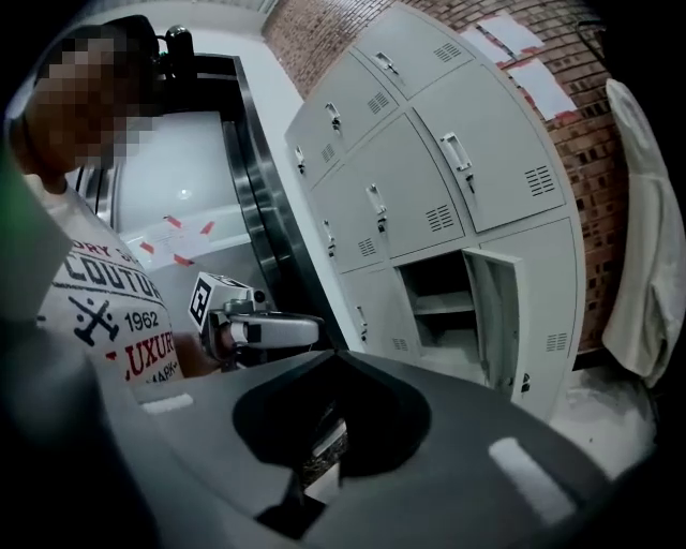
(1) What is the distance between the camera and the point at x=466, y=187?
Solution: 329 millimetres
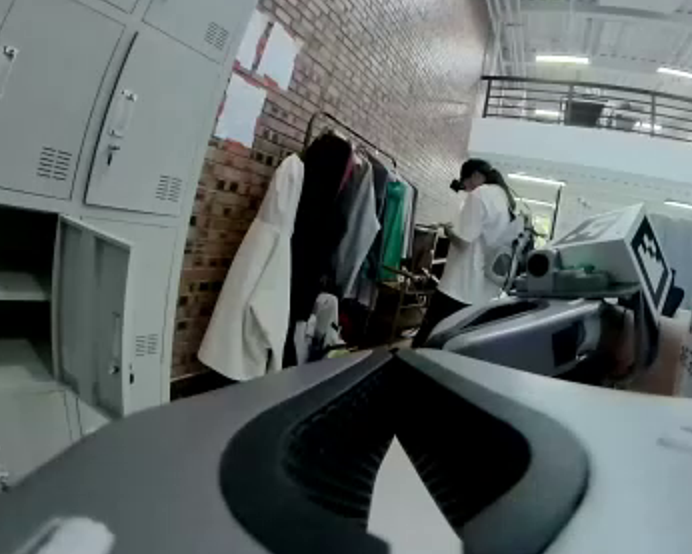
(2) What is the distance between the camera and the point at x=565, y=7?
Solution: 3015 millimetres
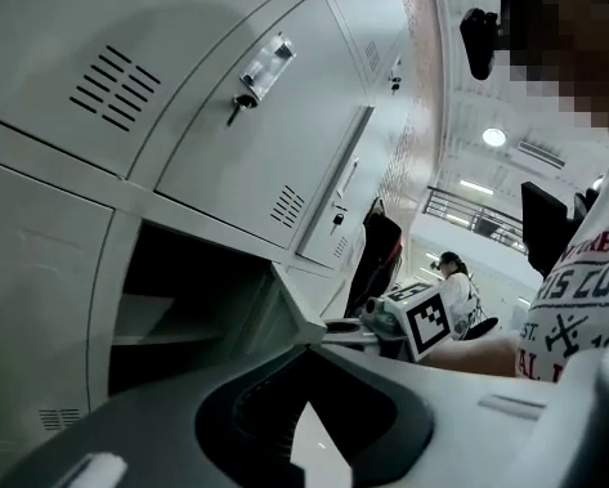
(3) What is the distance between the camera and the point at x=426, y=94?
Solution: 2220 millimetres
